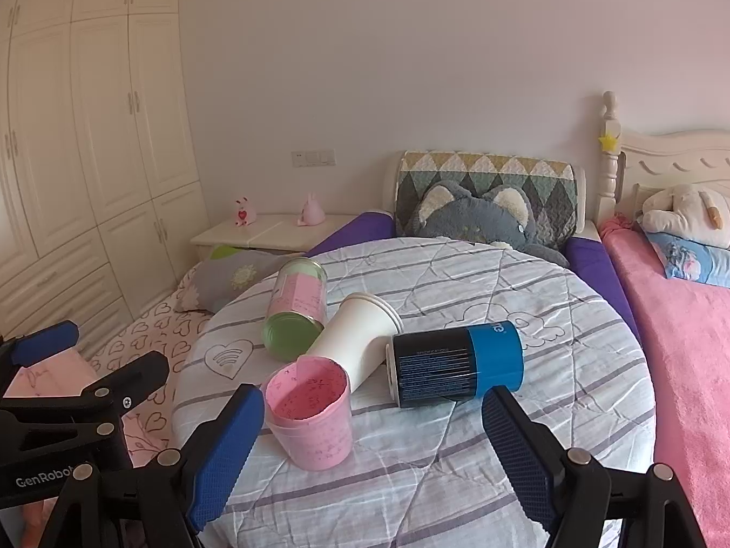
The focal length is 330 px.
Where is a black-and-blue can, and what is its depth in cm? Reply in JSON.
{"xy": [459, 360], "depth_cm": 25.5}
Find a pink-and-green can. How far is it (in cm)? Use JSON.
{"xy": [297, 306], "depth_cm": 32.7}
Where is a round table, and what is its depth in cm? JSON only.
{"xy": [432, 500], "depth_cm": 20.2}
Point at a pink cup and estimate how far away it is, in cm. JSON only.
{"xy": [313, 419], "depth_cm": 20.2}
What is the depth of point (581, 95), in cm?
86.5
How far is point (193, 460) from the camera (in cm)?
6.9
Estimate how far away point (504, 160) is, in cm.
106.9
